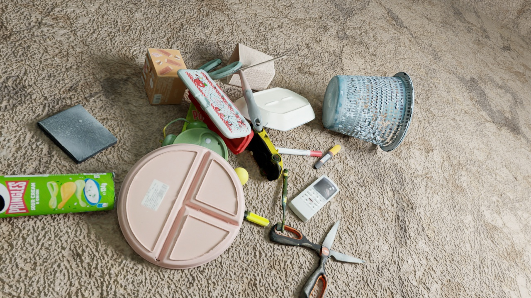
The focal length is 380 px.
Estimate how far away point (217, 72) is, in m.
0.976
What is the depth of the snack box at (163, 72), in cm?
89.7
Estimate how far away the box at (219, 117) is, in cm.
83.2
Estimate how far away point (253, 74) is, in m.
1.010
